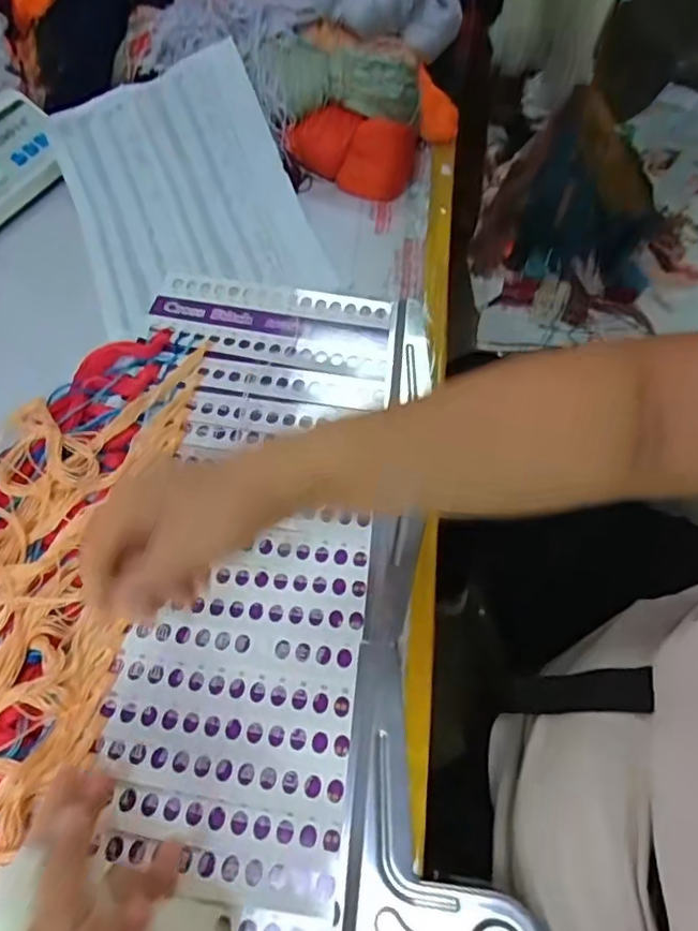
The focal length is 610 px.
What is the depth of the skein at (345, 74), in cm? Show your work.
Opposite edges: (251, 78), (417, 80)
True size ≈ 16.4 cm
Apparent size = √((417 - 251)² + (80 - 78)²) = 166 px
Distance = focal length · true size / apparent size = 610 · 16.4 / 166 = 60.3 cm
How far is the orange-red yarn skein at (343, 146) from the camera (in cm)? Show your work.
Opposite edges: (285, 134), (414, 170)
True size ≈ 13.4 cm
Apparent size = √((414 - 285)² + (170 - 134)²) = 134 px
Distance = focal length · true size / apparent size = 610 · 13.4 / 134 = 61.0 cm
